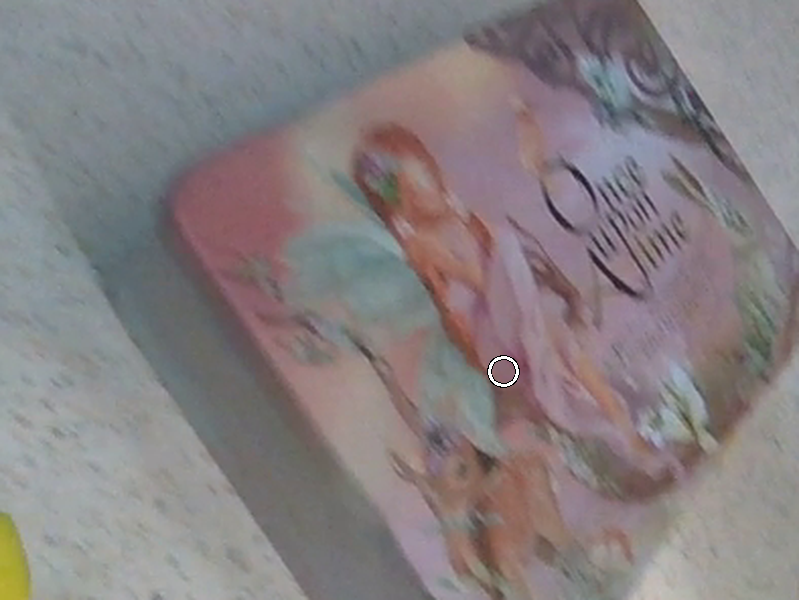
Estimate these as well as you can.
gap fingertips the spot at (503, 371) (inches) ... 6.0
